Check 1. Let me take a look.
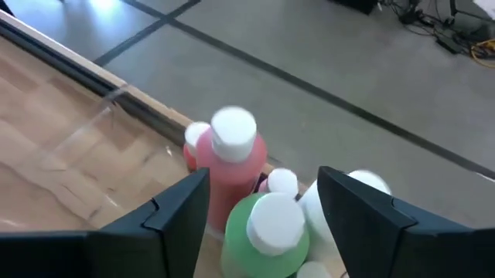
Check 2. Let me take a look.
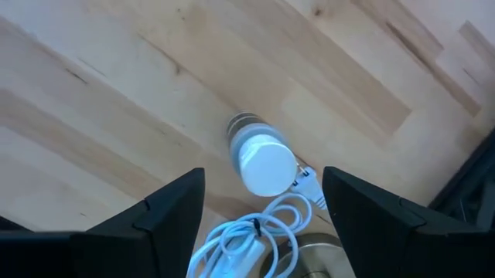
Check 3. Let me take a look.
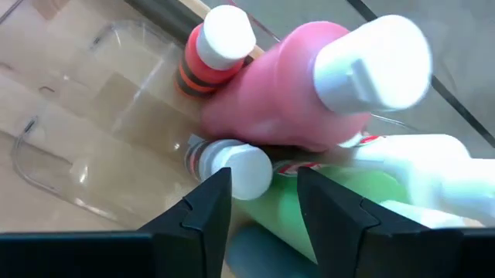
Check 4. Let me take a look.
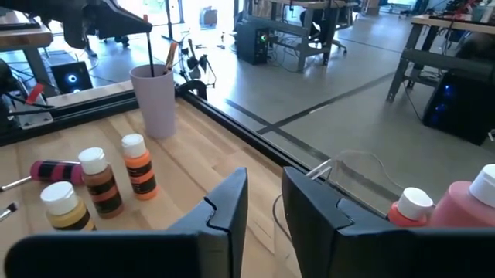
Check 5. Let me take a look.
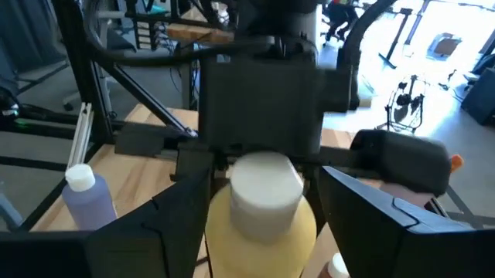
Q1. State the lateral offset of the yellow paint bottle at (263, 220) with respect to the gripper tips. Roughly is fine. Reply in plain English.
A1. Around 4 millimeters left.

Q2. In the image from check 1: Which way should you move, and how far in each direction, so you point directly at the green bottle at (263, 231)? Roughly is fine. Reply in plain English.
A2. 3 millimeters left and 28 millimeters down, then it's aligned.

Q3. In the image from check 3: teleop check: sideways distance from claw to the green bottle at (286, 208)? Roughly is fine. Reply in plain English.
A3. For the green bottle at (286, 208): 10 millimeters right.

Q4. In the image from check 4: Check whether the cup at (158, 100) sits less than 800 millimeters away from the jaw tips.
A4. yes

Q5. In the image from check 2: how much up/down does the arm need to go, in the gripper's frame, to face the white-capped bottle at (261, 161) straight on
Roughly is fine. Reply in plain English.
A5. Moving 3 millimeters up aligns it.

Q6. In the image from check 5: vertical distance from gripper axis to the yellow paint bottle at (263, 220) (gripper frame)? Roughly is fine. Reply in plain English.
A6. Offset is 5 millimeters down.

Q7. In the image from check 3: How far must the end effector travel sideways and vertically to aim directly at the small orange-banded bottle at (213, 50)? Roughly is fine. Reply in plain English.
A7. 27 millimeters left and 52 millimeters up, then it's aligned.

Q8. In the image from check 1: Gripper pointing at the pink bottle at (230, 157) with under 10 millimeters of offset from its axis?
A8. no

